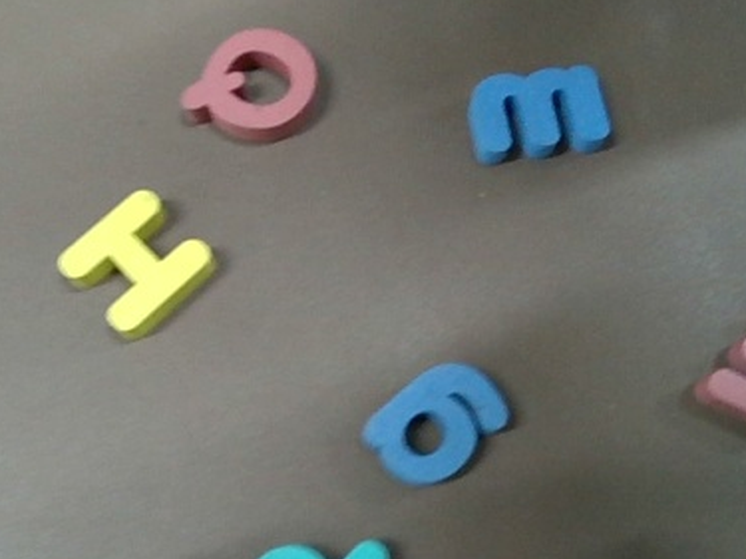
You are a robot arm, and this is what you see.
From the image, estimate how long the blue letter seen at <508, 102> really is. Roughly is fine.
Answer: 4 cm.
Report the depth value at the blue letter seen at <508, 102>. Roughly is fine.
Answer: 22 cm.
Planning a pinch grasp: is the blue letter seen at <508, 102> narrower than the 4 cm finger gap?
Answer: Yes.
